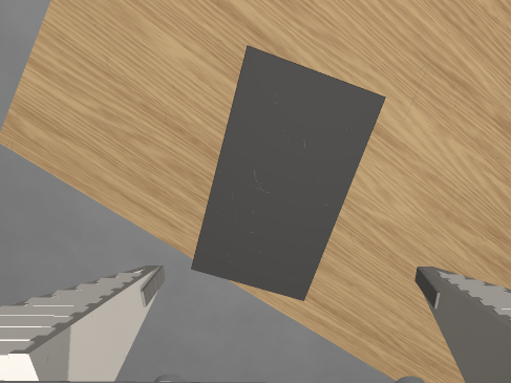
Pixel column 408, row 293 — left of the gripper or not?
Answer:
no
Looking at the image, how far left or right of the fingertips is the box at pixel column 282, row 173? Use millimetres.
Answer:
7 millimeters left
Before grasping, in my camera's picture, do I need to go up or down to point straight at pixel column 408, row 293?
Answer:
down
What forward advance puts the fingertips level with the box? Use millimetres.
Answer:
215 millimeters
